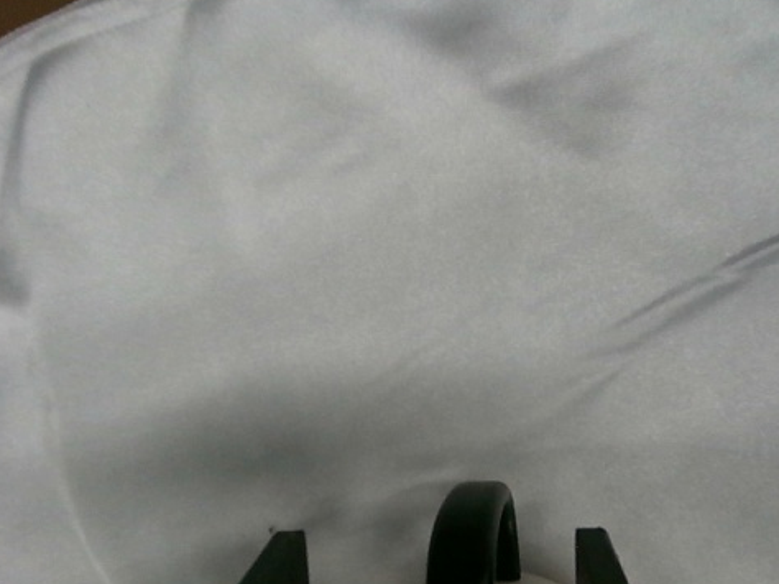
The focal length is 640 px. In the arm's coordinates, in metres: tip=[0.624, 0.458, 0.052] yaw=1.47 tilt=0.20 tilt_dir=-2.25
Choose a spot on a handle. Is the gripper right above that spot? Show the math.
Handle: at (472, 573)
Where the gripper would land: (441, 551)
Gap right in the picture ≈ 0.012 m
Gap up in the picture ≈ 0.003 m
Picture right, in the arm's axes = (cos(yaw), sin(yaw)) = (cos(1.47), sin(1.47)) = (0.101, 0.995)
Picture up, in the arm's axes = (-sin(yaw), cos(yaw)) = (-0.995, 0.101)
Move = gap right × picture right + gap up × picture up = 0.012 × (0.101, 0.995) + 0.003 × (-0.995, 0.101) = (-0.002, 0.012) m
Goal = tip + move = (0.624, 0.458) + (-0.002, 0.012) = (0.622, 0.470) m
Distance to move = √((-0.002)² + 0.012²) = 0.012 m
Lined up (within 0.02 m)? 0.012 < 0.02, so yes
